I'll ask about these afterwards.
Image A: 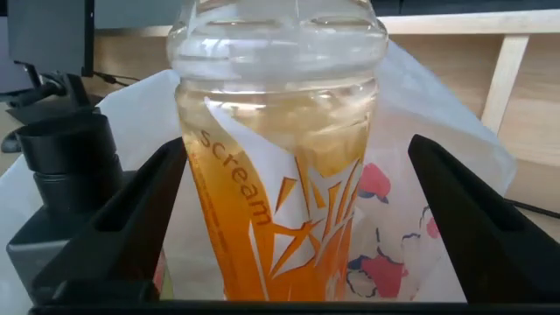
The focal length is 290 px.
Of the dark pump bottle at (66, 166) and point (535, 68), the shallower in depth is the dark pump bottle at (66, 166).
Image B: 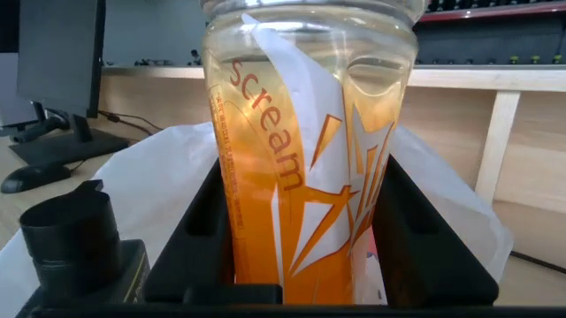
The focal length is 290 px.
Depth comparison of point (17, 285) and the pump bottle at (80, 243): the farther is point (17, 285).
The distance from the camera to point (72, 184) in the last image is 44.4 centimetres.
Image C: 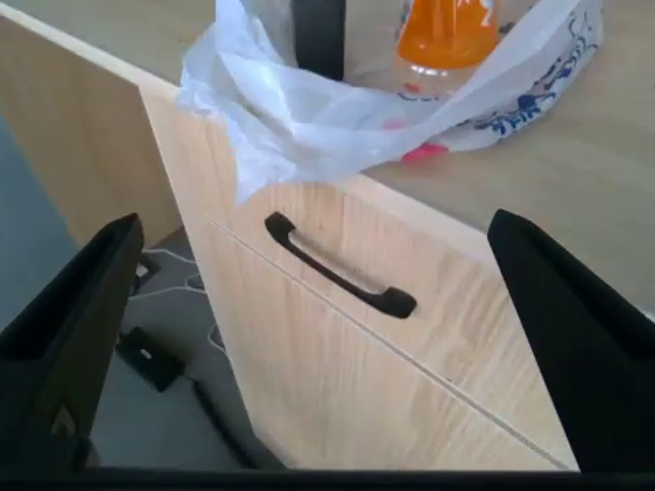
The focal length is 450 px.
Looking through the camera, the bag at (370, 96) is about 20.7 centimetres away.
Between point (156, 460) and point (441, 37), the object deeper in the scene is point (156, 460).
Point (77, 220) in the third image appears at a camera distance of 120.1 centimetres.
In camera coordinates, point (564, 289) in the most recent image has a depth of 9.9 centimetres.
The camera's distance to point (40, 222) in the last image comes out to 154.7 centimetres.
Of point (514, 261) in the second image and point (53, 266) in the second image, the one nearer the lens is point (53, 266) in the second image.
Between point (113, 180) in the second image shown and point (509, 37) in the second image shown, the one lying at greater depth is point (509, 37) in the second image shown.
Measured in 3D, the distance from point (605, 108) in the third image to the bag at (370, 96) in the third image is 14.3 centimetres.
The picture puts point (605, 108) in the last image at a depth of 26.1 centimetres.
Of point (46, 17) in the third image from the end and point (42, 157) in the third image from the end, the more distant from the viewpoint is point (46, 17) in the third image from the end.
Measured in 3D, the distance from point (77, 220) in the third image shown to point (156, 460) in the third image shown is 67.8 centimetres.
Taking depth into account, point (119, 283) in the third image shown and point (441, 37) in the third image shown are 21.7 centimetres apart.
